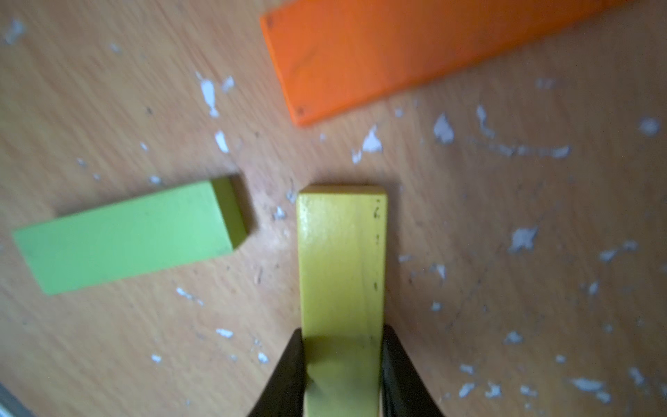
What depth does the camera see the flat light green plank at column 126, row 235 at?
1. 81 millimeters 2. 47 millimeters
Answer: 1
how far is the flat light green plank at column 126, row 235 from the tan wood-grain tabletop at column 541, row 288 in real life
1. 712 millimeters 2. 157 millimeters 3. 74 millimeters 4. 334 millimeters
Answer: 2
What's the length of the vector from the flat yellow wooden plank at column 340, row 253 to point column 575, row 275?
1. 34 millimeters 2. 157 millimeters 3. 56 millimeters 4. 94 millimeters
Answer: 4
Guess how far the flat yellow wooden plank at column 340, row 253 is from the lens.
1. 77 millimeters 2. 455 millimeters 3. 140 millimeters 4. 252 millimeters
Answer: 1
Tell me how far into the scene point column 320, row 271 sits, measured from the camera.
1. 41 millimeters 2. 79 millimeters 3. 154 millimeters 4. 298 millimeters
Answer: 2
Could you tell me how far apart point column 188, row 61 and point column 598, row 357 really are?
1. 1069 millimeters 2. 606 millimeters 3. 195 millimeters 4. 343 millimeters
Answer: 3
